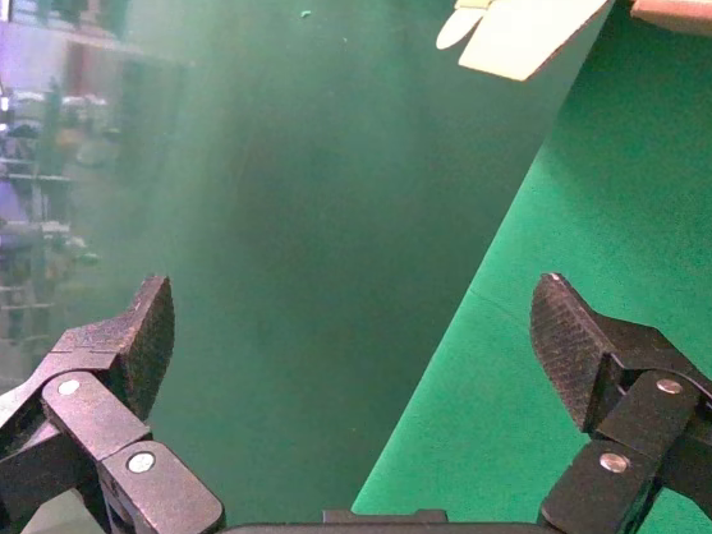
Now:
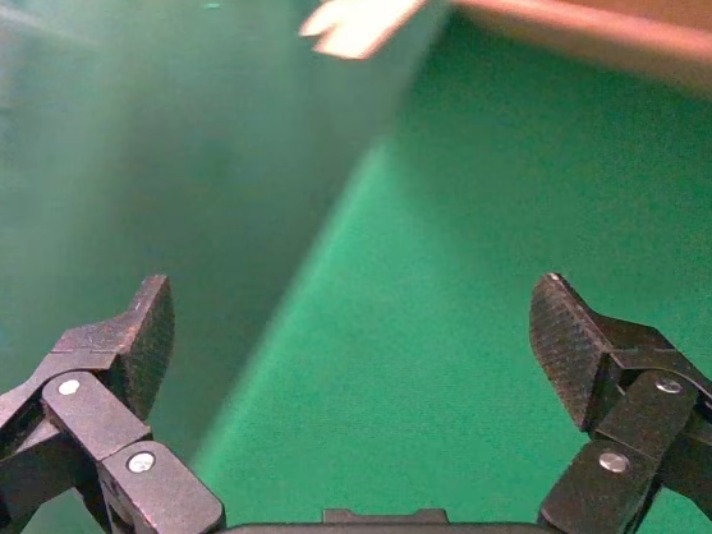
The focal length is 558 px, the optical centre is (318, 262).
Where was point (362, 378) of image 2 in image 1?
[537, 395]
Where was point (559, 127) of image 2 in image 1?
out of view
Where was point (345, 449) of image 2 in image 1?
[522, 466]
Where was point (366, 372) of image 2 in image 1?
[541, 388]
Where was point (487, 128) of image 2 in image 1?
[669, 130]
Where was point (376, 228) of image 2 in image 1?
[542, 241]
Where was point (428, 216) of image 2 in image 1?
[603, 227]
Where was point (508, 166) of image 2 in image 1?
[698, 170]
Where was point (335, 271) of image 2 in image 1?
[498, 286]
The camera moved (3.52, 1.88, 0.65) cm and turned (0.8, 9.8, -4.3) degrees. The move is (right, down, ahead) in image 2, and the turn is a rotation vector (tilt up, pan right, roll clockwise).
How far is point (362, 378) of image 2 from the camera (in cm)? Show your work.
Match in image 1: (537, 395)
Lens distortion: small
Corrected for the turn = (537, 395) rotated by (-0.8, -9.8, 4.3) degrees = (423, 409)
Disparity in x = 423 - 362 = 61 px
Pixels from centre = 423 - 318 = 105 px
Depth = (focal length * move right - pixels from centre * move ahead) / disparity = (558 * 3.52 - 105 * 0.65) / 61 = (1964.16 - 68.25) / 61 = 1895.91 / 61 = 31.1 cm
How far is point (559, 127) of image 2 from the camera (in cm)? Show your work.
Match in image 1: out of view, so can't triangulate
Depth ~ 24.0 cm
